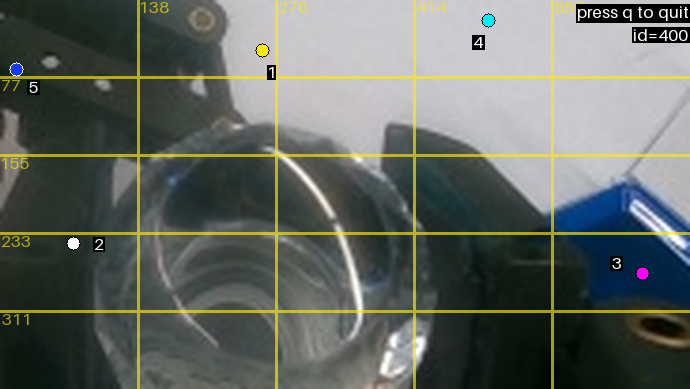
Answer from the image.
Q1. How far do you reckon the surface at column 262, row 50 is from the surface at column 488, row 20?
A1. That's roughly 3.7 inches.

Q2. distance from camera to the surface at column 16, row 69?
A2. That's 5.3 inches.

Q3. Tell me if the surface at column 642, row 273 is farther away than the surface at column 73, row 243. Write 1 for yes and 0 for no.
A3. 1

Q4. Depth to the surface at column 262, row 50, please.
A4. Roughly 13.0 inches from the viewpoint.

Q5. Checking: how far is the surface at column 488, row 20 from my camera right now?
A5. Its depth is about 13.9 inches.

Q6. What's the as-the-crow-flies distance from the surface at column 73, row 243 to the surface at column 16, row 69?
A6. 2.8 inches

